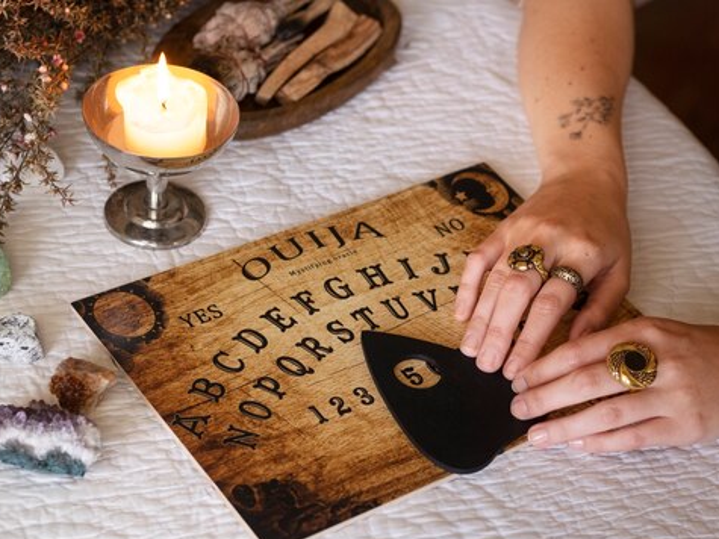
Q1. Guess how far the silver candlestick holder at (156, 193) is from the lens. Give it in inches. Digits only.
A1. 49.5

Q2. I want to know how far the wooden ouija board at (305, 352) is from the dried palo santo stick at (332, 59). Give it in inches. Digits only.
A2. 12.2

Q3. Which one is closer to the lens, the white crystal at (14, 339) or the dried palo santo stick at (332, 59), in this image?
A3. white crystal

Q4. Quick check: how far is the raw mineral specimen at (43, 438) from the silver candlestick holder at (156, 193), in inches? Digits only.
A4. 9.4

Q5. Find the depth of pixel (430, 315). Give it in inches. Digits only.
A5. 48.4

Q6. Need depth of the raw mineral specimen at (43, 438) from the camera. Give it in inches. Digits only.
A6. 43.1

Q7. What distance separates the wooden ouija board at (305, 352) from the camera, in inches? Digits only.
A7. 46.8

